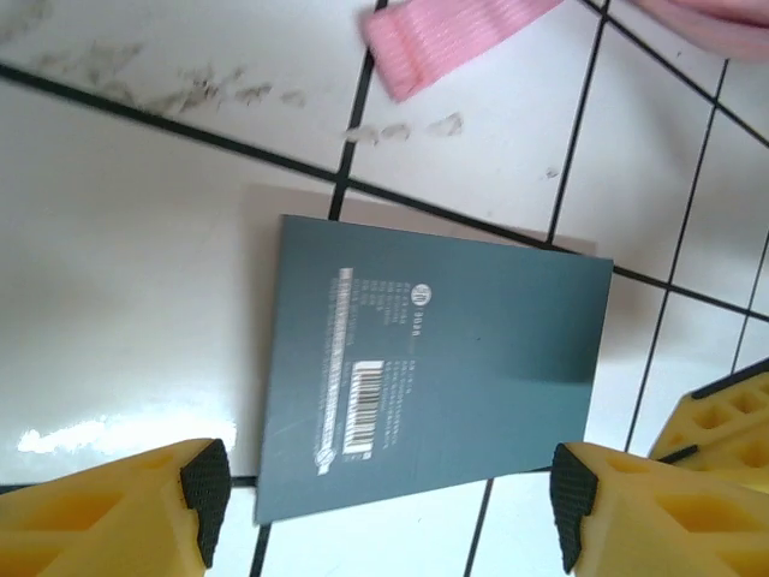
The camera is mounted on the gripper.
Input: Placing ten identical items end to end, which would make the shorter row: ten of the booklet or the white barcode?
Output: the white barcode
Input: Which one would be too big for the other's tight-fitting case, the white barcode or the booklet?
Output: the booklet
